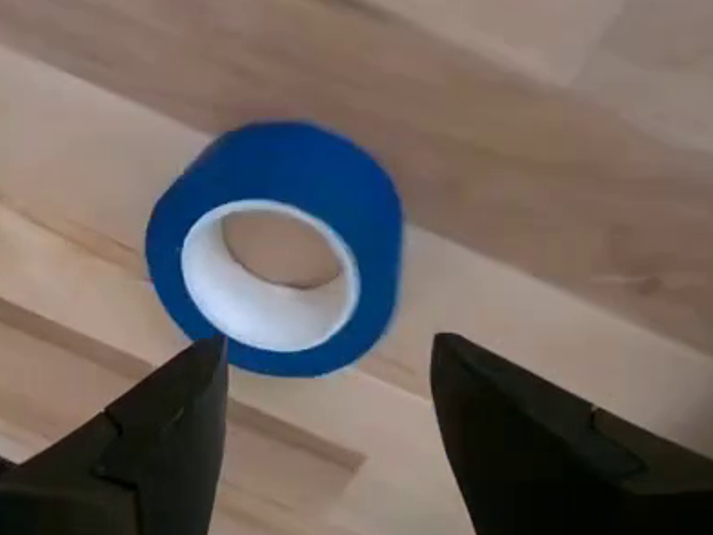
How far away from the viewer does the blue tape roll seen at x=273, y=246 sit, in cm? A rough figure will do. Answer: That's 17 centimetres.
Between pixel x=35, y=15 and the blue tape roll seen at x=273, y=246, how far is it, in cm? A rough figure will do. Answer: The distance is about 9 centimetres.
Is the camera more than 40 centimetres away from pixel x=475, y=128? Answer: nope
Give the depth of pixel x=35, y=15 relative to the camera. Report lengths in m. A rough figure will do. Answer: The camera is 0.15 metres from pixel x=35, y=15.
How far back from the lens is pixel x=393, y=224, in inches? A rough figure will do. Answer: 6 inches from the camera.
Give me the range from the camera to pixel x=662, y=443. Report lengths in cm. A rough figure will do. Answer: The depth is 7 centimetres.
